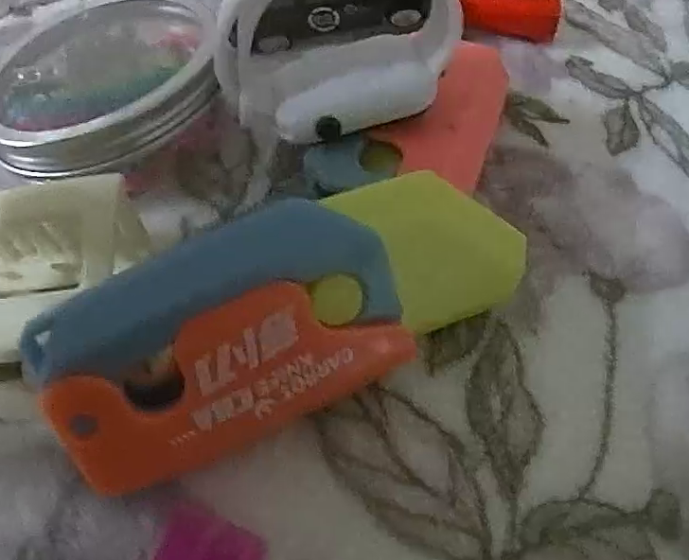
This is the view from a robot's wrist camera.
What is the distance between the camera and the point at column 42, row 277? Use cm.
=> 13.8 cm.
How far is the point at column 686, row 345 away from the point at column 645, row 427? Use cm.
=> 2.9 cm.
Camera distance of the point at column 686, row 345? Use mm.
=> 136 mm.
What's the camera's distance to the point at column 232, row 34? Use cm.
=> 12.1 cm.
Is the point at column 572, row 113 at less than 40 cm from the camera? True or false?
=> True.
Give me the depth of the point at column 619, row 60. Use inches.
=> 7.9 in.
